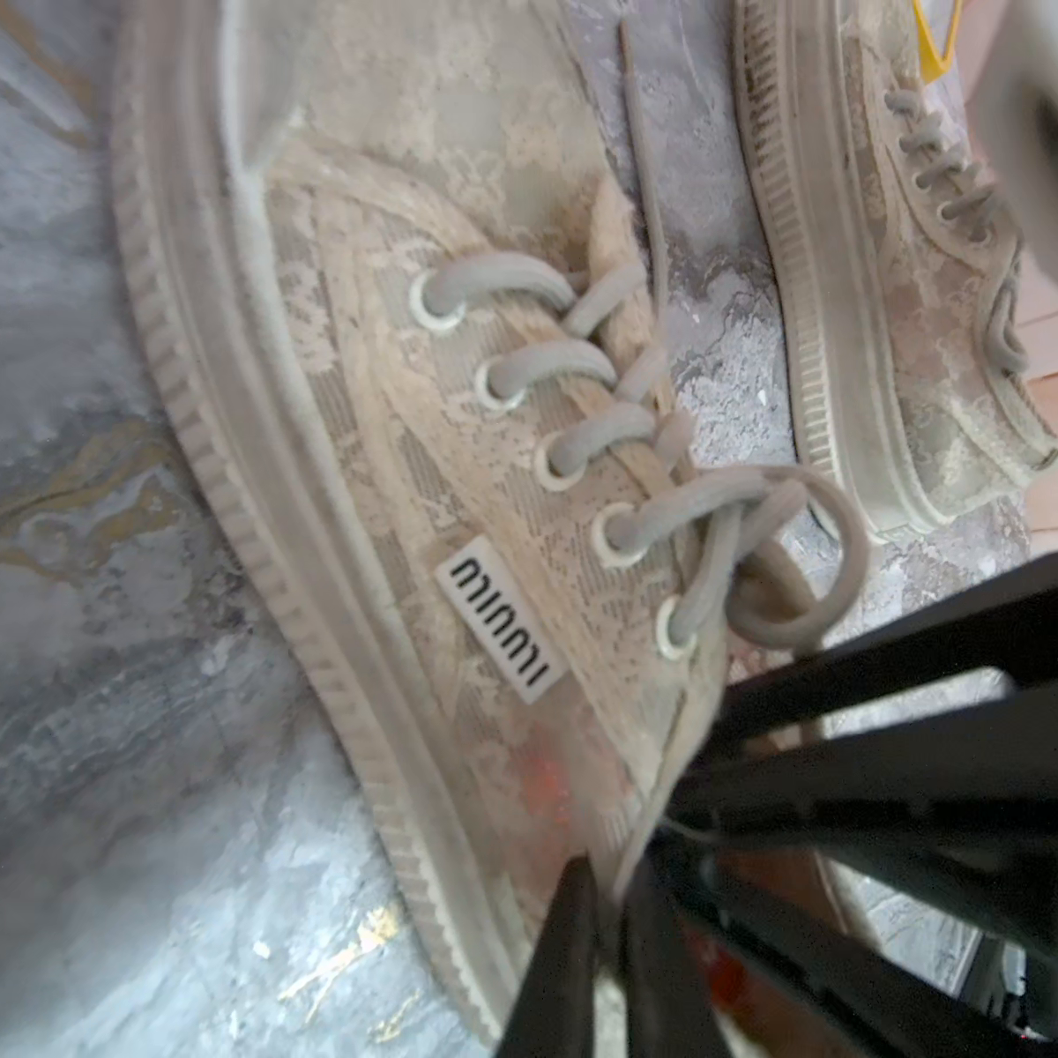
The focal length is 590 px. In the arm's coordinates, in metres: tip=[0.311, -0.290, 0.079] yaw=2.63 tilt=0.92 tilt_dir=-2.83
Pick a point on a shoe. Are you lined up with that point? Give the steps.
Shoe: pixel (371, 204)
Spot straight below the gripper: (435, 800)
Error right in the image ≈ -0.039 m
Error up in the image ≈ 0.100 m
Image right, in the arm's axes = (cos(yaw), sin(yaw)) = (cos(2.63), sin(2.63)) = (-0.872, 0.490)
Image up, in the arm's axes = (-sin(yaw), cos(yaw)) = (-0.490, -0.872)
Move = error right · image right + error up · image up = -0.039 · (-0.872, 0.490) + 0.100 · (-0.490, -0.872) = (-0.015, -0.106) m
Target = tip + move = (0.311, -0.290) + (-0.015, -0.106) = (0.296, -0.396) m
Length of the move = √((-0.015)² + (-0.106)²) = 0.107 m
Lined up (within 0.02 m)? 0.107 ≥ 0.02, so no
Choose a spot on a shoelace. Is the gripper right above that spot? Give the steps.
Shoelace: pixel (747, 501)
Spot straight below the gripper: (435, 800)
Error right in the image ≈ 0.012 m
Error up in the image ≈ 0.056 m
Image right, in the arm's axes = (cos(yaw), sin(yaw)) = (cos(2.63), sin(2.63)) = (-0.872, 0.490)
Image up, in the arm's axes = (-sin(yaw), cos(yaw)) = (-0.490, -0.872)
Move = error right · image right + error up · image up = 0.012 · (-0.872, 0.490) + 0.056 · (-0.490, -0.872) = (-0.038, -0.043) m
Target = tip + move = (0.311, -0.290) + (-0.038, -0.043) = (0.273, -0.333) m
Length of the move = √((-0.038)² + (-0.043)²) = 0.057 m
Lined up (within 0.02 m)? 0.057 ≥ 0.02, so no
